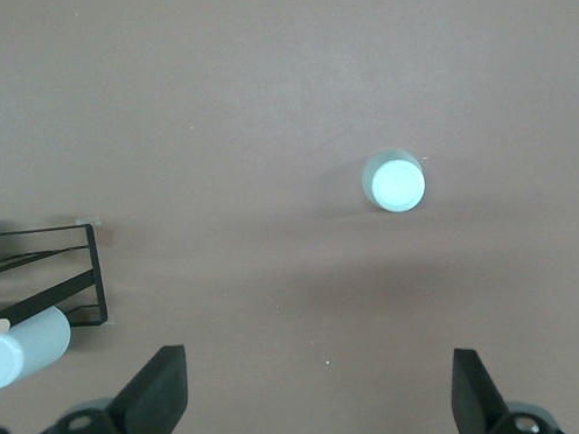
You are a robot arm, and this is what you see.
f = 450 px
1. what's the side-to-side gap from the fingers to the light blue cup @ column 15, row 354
Left by 0.311 metres.
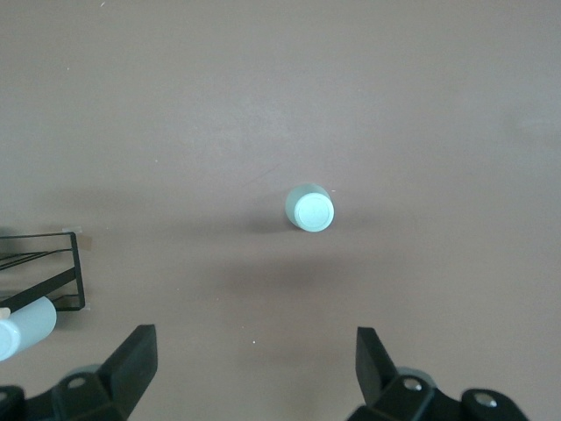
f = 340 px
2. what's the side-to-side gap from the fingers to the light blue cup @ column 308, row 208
Right by 0.050 metres.
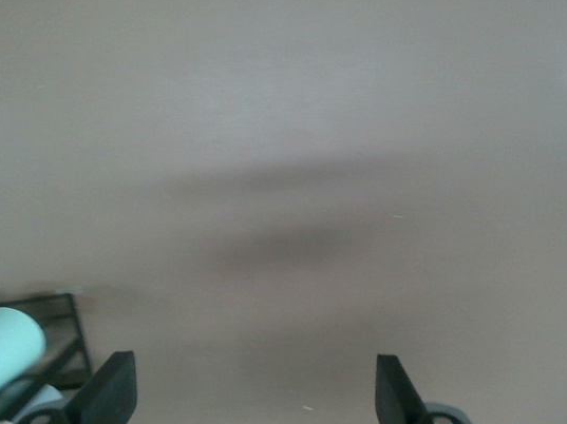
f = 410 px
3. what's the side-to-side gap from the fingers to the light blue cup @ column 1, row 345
Left by 0.269 metres.
